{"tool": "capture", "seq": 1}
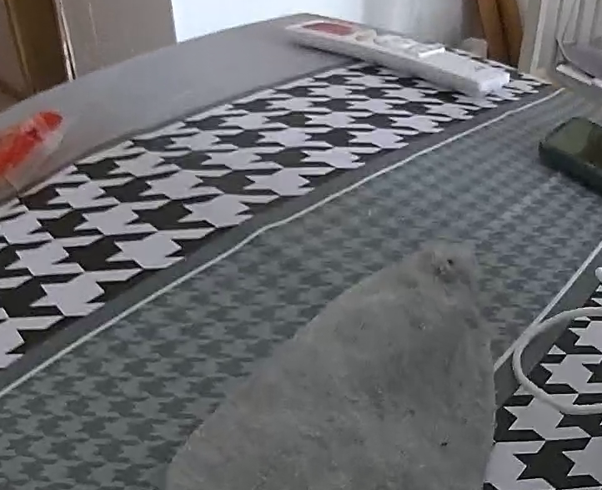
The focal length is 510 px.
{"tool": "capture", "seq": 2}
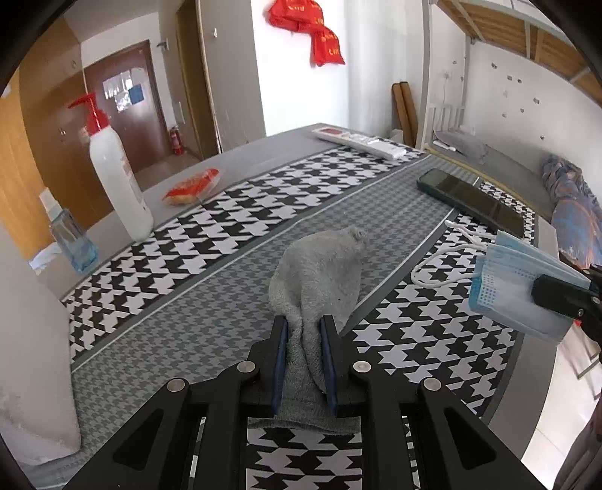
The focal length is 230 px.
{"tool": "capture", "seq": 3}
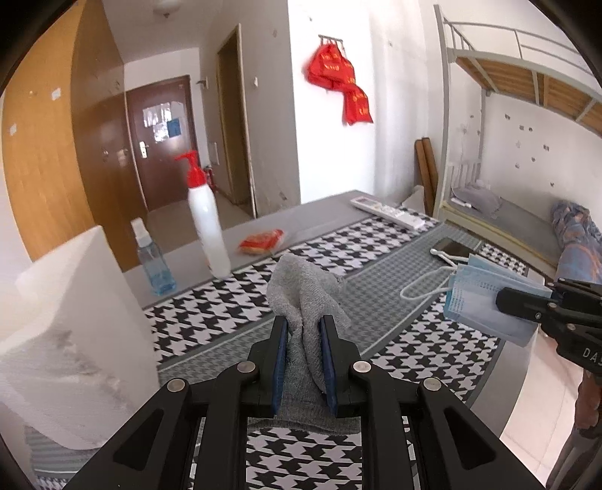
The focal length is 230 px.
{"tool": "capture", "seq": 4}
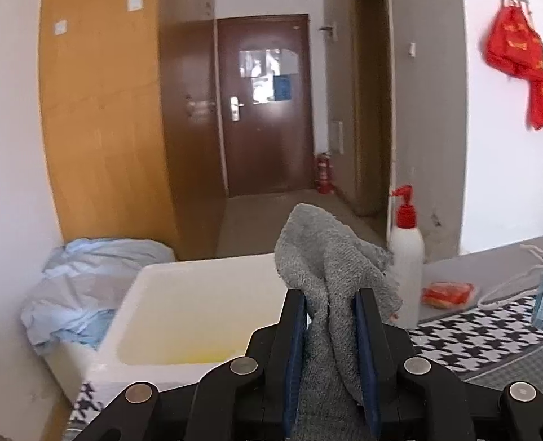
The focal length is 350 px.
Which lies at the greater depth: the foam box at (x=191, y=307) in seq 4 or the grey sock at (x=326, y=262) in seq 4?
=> The foam box.
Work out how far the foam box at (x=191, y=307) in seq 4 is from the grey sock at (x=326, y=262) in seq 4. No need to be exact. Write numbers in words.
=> Twenty-five centimetres.
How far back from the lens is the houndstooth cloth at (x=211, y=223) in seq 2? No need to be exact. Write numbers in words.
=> Twenty-four centimetres.
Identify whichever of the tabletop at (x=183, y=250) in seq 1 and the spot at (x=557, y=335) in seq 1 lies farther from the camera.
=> The tabletop at (x=183, y=250) in seq 1.
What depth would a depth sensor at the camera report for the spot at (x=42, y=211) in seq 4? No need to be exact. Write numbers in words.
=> One hundred twenty-four centimetres.
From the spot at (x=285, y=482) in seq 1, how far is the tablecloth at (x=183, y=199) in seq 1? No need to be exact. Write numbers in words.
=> Fourteen centimetres.
